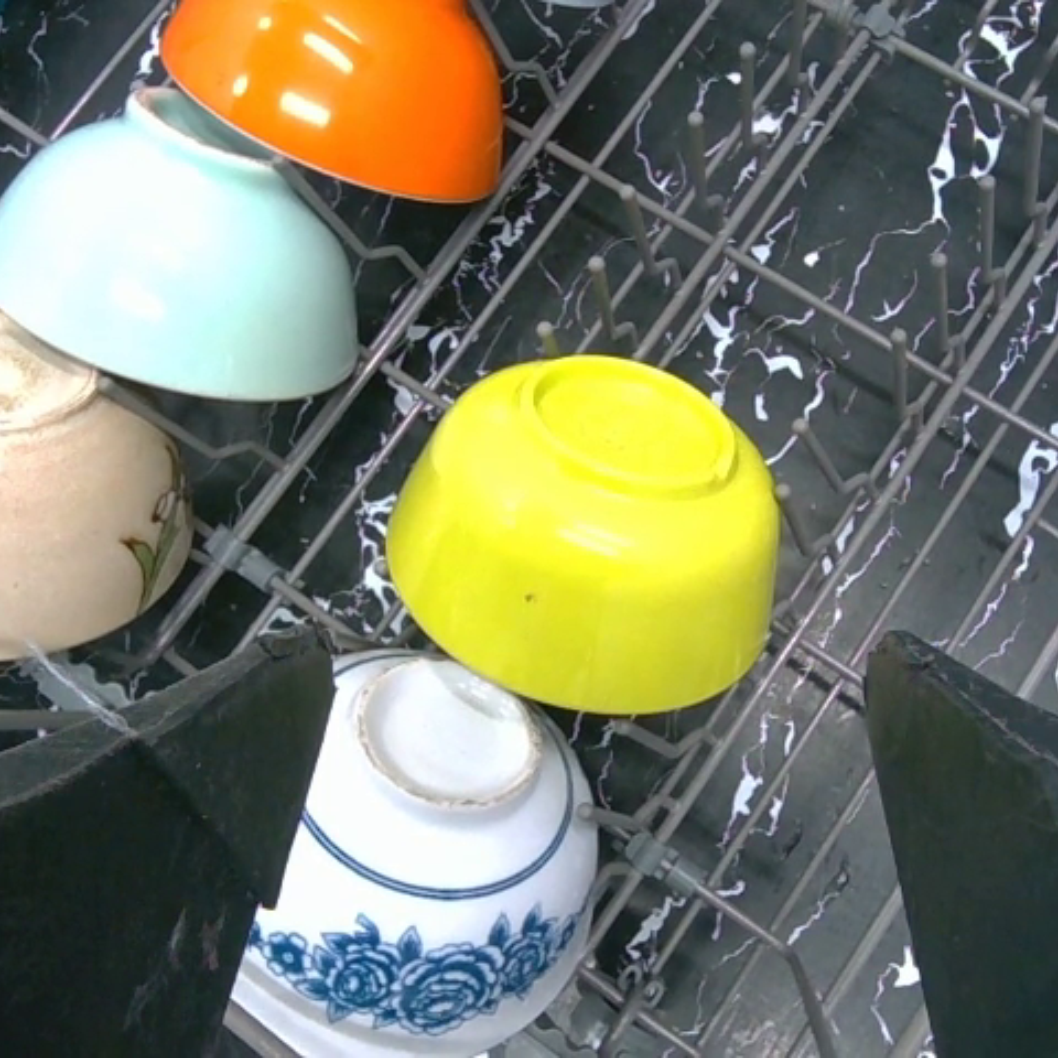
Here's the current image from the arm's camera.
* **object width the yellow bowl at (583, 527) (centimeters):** 10
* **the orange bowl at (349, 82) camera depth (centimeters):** 29
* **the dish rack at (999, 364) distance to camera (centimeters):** 38
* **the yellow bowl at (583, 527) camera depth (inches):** 9
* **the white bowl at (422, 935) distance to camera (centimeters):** 22
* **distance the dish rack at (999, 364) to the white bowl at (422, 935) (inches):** 12
